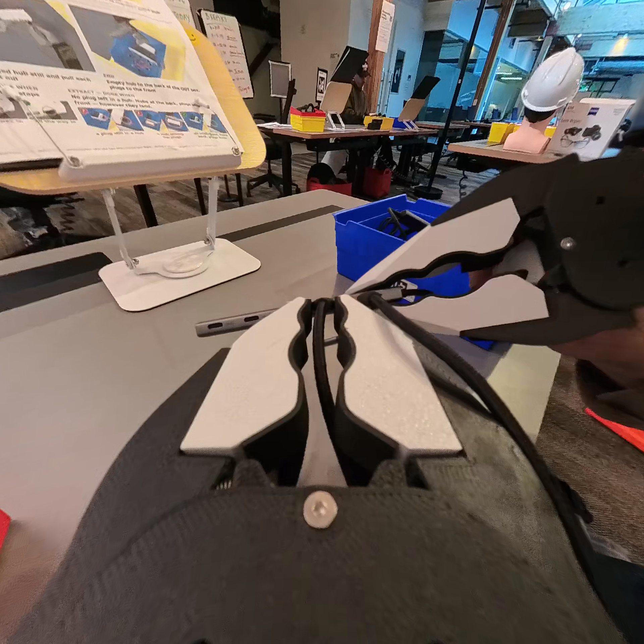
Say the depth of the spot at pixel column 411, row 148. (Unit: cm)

It's 382.9 cm away.

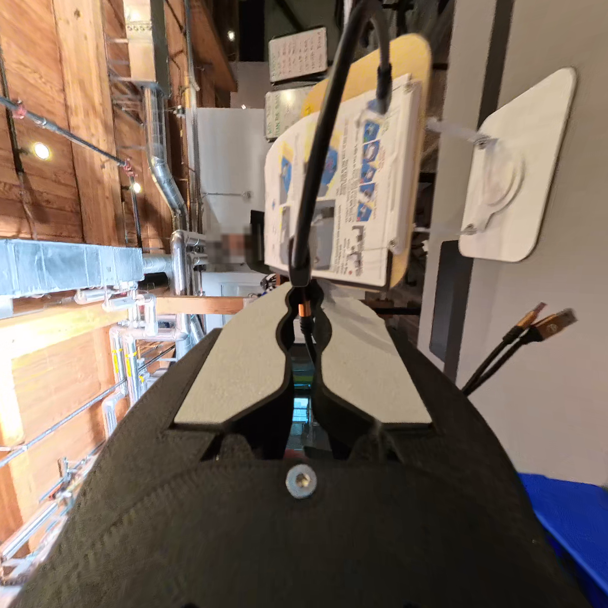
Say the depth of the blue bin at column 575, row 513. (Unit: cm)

It's 21.7 cm away.

